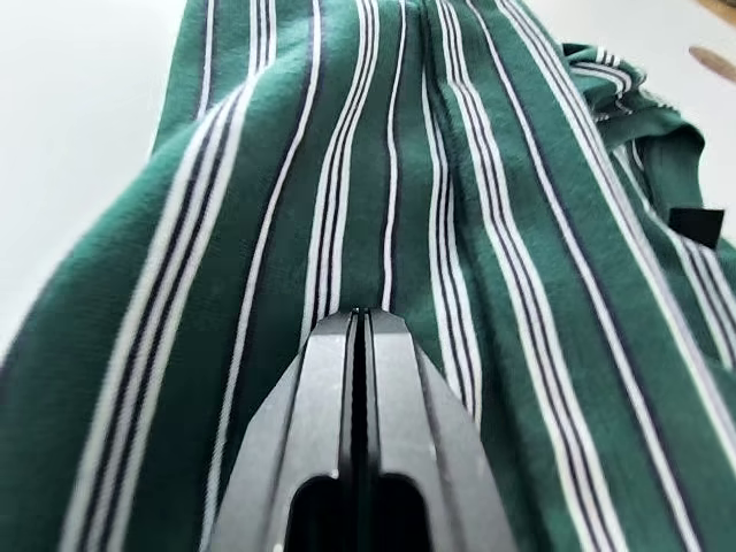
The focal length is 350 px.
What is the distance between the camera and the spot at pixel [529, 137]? approx. 13.4 centimetres
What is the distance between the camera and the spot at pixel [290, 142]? approx. 10.8 centimetres
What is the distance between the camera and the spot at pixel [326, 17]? approx. 14.9 centimetres
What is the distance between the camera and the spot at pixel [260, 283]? approx. 8.9 centimetres
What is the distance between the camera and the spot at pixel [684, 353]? approx. 8.4 centimetres
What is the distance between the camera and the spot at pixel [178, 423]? approx. 7.1 centimetres
